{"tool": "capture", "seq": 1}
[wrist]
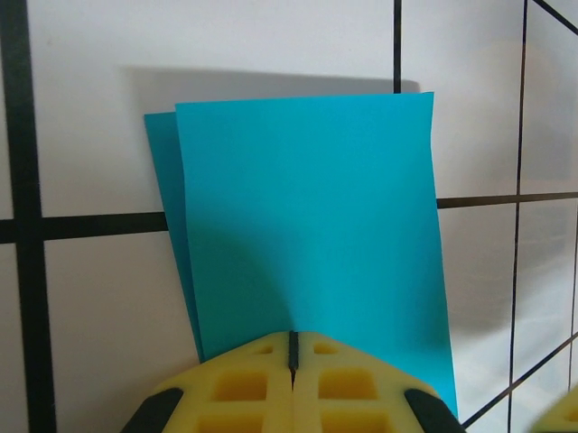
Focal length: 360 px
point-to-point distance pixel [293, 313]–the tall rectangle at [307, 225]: 21 millimetres
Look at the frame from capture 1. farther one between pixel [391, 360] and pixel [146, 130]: pixel [391, 360]
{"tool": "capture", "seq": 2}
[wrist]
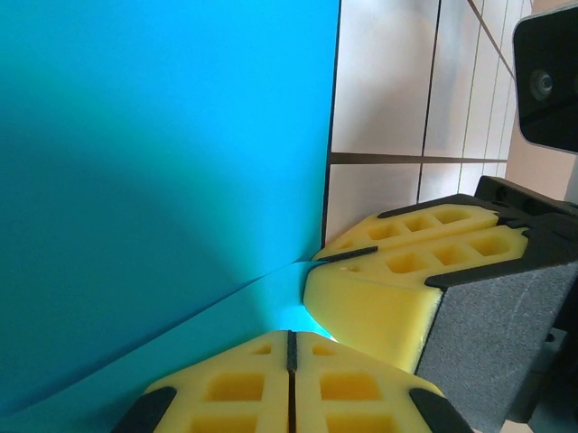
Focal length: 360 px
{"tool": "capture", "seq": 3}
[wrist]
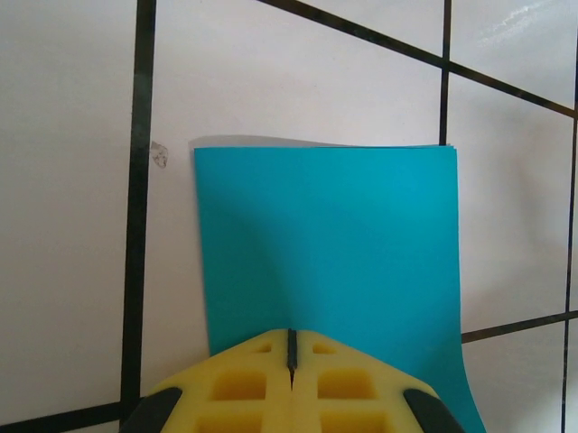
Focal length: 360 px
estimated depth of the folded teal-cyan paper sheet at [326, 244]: 102 millimetres
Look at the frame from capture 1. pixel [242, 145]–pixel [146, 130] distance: 19 millimetres
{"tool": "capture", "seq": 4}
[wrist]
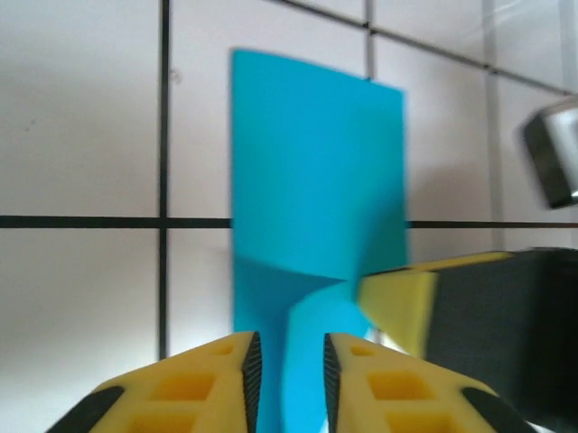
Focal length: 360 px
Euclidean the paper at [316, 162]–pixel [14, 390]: 135 millimetres
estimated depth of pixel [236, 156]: 144 millimetres
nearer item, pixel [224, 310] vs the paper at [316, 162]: pixel [224, 310]
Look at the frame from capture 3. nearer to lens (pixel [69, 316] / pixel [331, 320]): pixel [69, 316]
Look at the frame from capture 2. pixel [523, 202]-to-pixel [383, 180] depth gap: 23 millimetres
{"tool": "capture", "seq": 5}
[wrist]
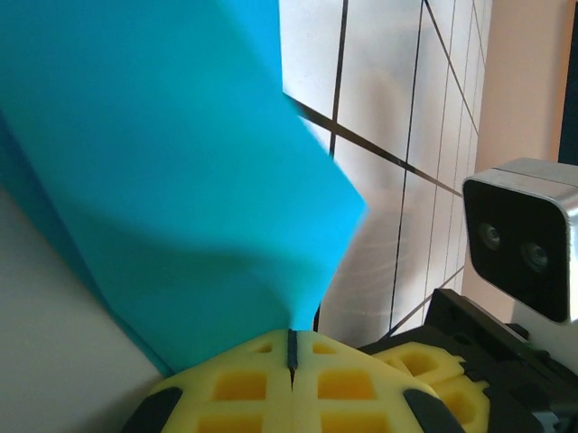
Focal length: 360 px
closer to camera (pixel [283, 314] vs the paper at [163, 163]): the paper at [163, 163]
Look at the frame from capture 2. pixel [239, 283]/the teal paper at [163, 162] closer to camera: the teal paper at [163, 162]
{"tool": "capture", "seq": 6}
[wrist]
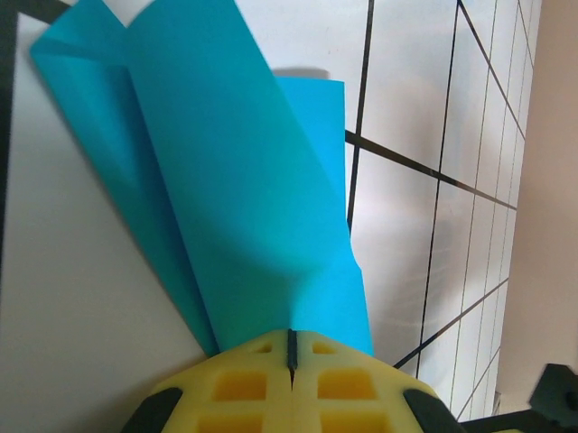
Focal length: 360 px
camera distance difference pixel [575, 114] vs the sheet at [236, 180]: 451 millimetres
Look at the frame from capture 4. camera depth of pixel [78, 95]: 120 millimetres
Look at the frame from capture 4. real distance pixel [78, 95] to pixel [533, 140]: 183 millimetres
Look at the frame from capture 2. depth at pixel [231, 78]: 78 millimetres
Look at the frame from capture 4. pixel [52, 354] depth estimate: 113 millimetres
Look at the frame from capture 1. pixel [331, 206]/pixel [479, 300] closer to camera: pixel [331, 206]
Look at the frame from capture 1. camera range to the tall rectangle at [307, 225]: 86 millimetres
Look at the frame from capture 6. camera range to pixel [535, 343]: 542 millimetres
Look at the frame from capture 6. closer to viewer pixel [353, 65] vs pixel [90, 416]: pixel [90, 416]
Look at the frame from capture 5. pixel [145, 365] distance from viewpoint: 68 millimetres
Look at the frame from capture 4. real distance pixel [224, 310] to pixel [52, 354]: 57 millimetres
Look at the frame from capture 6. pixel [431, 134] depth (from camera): 185 millimetres
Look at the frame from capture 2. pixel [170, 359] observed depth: 75 millimetres
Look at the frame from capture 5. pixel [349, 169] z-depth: 140 millimetres
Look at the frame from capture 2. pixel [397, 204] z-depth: 176 millimetres
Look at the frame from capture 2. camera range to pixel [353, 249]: 116 millimetres
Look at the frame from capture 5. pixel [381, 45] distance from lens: 156 millimetres
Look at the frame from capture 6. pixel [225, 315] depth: 80 millimetres
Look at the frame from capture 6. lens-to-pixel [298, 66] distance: 95 millimetres
